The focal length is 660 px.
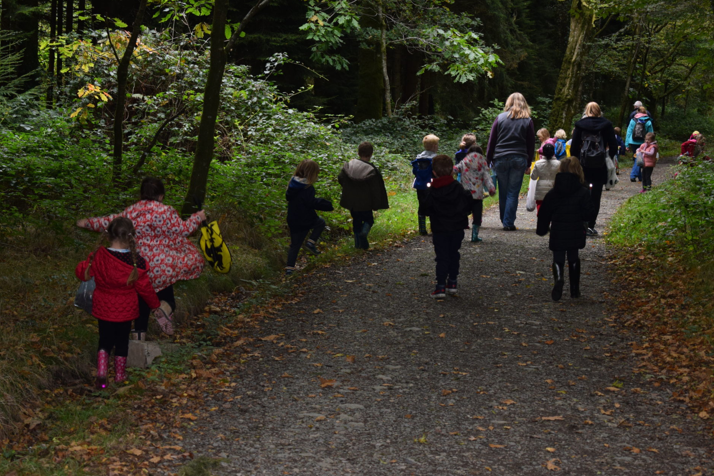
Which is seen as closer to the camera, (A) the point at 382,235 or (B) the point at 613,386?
(B) the point at 613,386

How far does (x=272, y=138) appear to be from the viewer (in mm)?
14410

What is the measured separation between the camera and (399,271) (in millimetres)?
9675

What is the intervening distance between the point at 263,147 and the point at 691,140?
1249 cm

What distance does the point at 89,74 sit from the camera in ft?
48.0

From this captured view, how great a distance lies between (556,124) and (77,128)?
48.2ft

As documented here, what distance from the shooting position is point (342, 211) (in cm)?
1368

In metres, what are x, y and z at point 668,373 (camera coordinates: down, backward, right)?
(1.18, -5.75, 2.70)

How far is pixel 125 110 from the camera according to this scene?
587 inches

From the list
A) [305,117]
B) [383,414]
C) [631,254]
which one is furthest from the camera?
[305,117]

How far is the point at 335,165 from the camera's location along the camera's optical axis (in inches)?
571

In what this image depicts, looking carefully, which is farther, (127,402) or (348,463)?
(127,402)

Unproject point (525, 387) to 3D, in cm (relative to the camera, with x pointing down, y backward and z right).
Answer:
(126, -553, 141)

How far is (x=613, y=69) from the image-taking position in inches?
1478

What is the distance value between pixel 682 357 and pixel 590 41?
34.4m

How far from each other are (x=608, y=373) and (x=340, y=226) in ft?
25.1

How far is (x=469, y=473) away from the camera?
4160 millimetres

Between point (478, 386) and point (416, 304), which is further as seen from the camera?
point (416, 304)

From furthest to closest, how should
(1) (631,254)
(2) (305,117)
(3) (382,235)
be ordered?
1. (2) (305,117)
2. (3) (382,235)
3. (1) (631,254)

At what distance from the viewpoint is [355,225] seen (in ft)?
35.8

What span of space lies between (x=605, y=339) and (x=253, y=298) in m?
4.15

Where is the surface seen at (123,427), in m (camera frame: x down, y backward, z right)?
(1.38, -4.76, -1.70)

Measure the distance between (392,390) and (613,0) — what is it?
33.4ft
